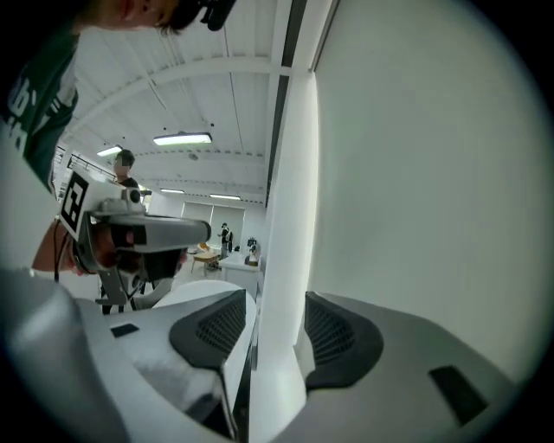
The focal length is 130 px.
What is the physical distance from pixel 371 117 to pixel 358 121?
0.057 meters

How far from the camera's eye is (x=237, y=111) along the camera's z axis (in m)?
1.456

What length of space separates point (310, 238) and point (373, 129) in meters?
0.449

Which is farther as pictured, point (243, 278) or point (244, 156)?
point (244, 156)

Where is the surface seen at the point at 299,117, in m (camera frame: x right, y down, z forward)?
(0.119, -0.618, 0.628)

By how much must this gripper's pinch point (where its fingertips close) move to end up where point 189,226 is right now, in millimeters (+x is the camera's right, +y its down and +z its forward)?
(-81, -51, 9)

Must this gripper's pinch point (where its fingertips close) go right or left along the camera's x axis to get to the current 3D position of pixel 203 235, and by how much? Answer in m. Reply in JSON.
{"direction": "left", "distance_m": 0.076}

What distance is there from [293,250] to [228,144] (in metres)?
2.450

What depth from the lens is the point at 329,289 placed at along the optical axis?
35.0 centimetres

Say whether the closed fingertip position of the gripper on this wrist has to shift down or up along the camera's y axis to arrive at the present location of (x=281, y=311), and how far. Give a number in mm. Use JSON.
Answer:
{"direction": "down", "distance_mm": 331}

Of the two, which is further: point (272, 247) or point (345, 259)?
point (272, 247)

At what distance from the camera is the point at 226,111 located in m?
1.446

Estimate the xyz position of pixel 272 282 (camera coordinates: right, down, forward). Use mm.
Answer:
(-26, 249, 538)

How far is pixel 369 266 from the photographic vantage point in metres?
0.215

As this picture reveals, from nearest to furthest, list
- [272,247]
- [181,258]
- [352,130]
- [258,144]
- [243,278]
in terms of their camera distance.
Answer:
[181,258]
[352,130]
[272,247]
[243,278]
[258,144]

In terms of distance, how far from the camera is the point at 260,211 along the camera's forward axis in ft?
13.423

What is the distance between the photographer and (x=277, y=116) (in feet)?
4.790

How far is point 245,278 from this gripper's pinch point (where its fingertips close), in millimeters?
1405

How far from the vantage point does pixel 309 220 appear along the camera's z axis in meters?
0.573

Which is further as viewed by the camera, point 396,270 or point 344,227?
point 344,227

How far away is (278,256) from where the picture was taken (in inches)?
21.51

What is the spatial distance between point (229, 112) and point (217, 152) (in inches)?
42.08

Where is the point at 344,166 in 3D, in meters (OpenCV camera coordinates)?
(0.193, -0.170, 0.344)

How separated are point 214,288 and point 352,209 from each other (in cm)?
106.7

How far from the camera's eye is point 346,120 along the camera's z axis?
31.6 centimetres

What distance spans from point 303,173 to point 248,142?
201.9 cm

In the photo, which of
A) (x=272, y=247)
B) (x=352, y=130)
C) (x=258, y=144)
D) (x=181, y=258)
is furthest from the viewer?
(x=258, y=144)
